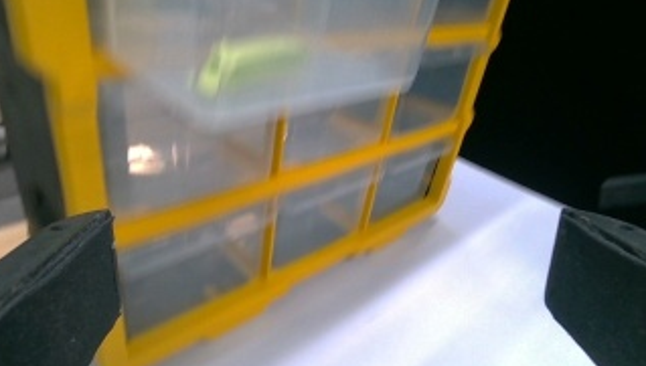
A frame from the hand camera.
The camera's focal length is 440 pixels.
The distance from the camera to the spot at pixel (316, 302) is 376 millimeters.
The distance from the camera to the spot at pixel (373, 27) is 184 millimeters.
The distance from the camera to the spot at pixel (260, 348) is 324 millimeters.
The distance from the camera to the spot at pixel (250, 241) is 321 millimeters.
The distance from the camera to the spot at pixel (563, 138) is 1089 millimeters.
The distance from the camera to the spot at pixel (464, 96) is 459 millimeters.
